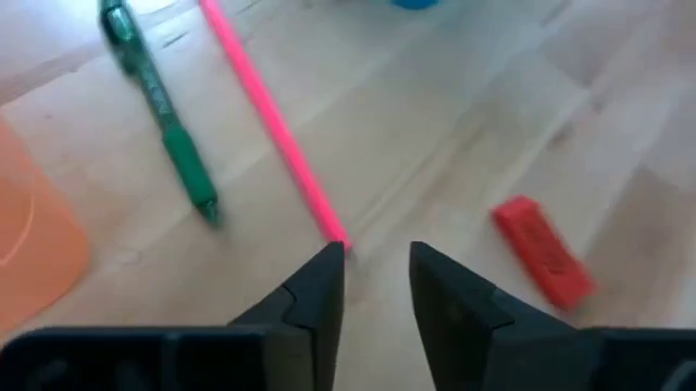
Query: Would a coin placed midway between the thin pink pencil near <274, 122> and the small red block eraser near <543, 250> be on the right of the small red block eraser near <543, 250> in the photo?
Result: no
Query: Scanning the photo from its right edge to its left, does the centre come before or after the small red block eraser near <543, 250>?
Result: after
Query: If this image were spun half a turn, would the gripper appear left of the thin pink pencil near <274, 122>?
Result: yes
